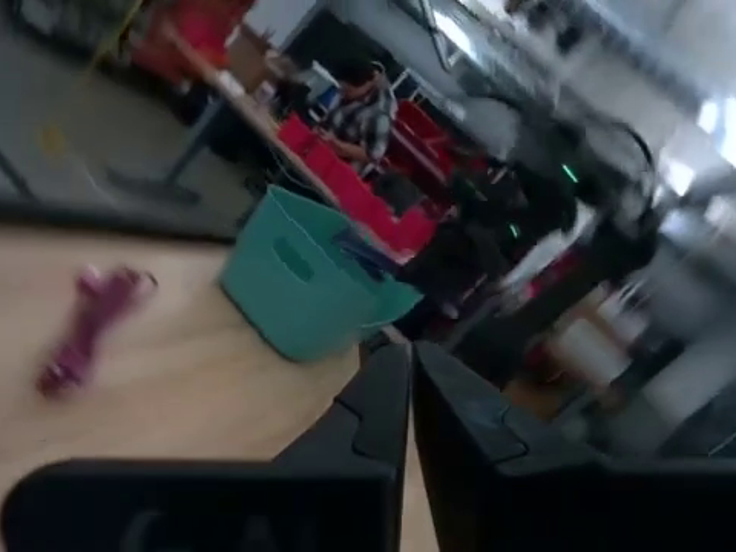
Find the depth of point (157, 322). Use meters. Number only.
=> 0.43
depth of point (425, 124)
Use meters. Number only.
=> 4.21
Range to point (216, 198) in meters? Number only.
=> 3.61
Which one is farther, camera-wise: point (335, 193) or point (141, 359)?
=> point (335, 193)
